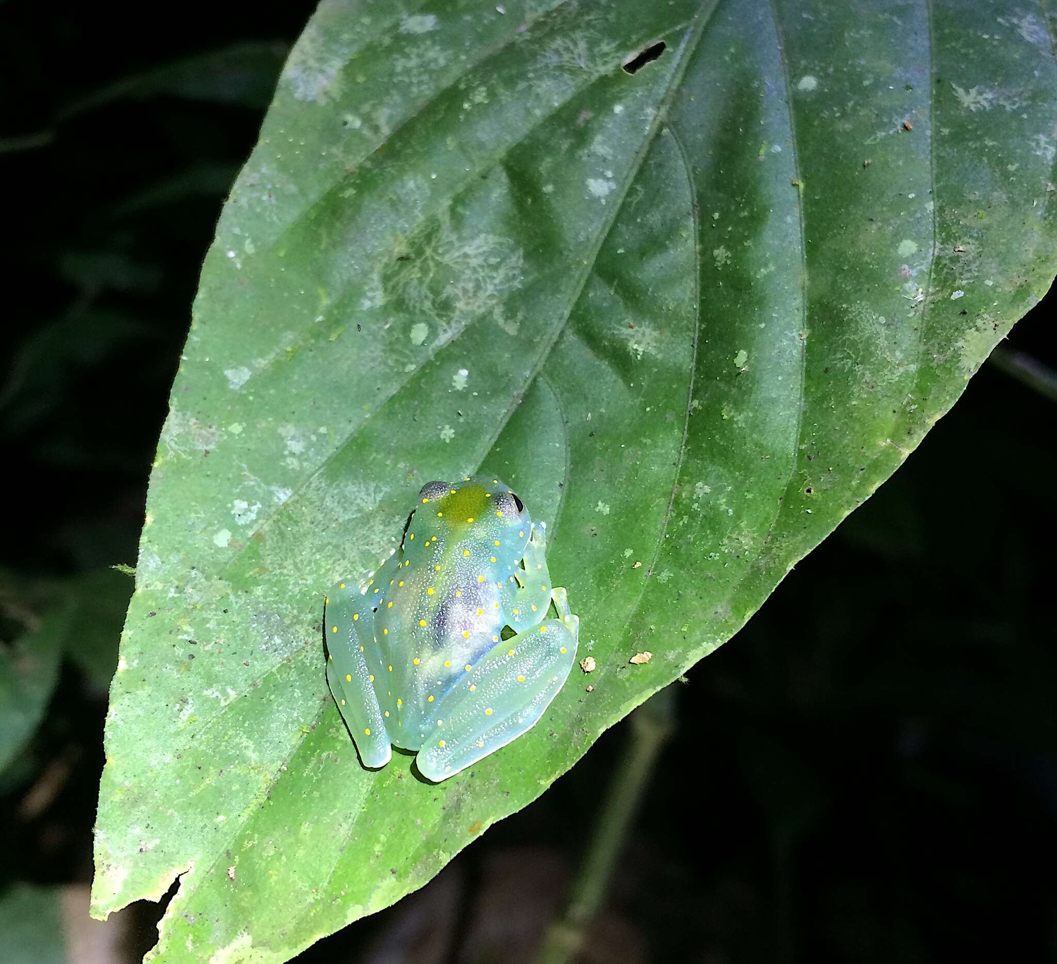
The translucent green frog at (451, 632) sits 4.5 inches from the camera.
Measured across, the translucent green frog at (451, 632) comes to 0.9 inches.
